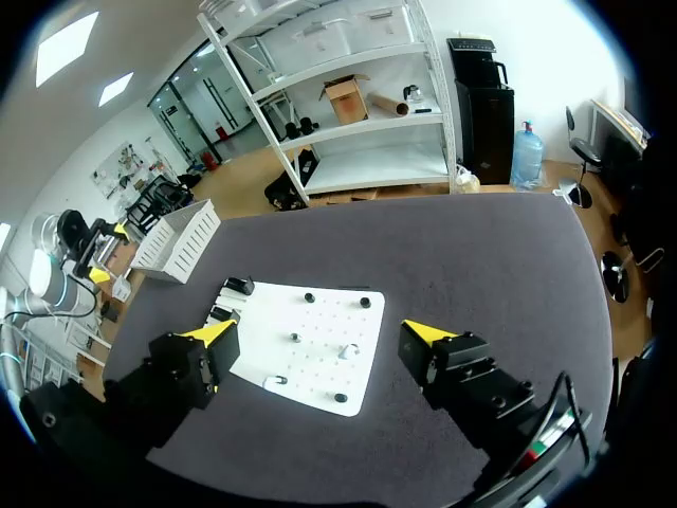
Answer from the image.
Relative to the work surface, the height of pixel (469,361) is 0.178 m.
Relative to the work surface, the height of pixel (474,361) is 0.177 m.
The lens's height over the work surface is 0.263 m.
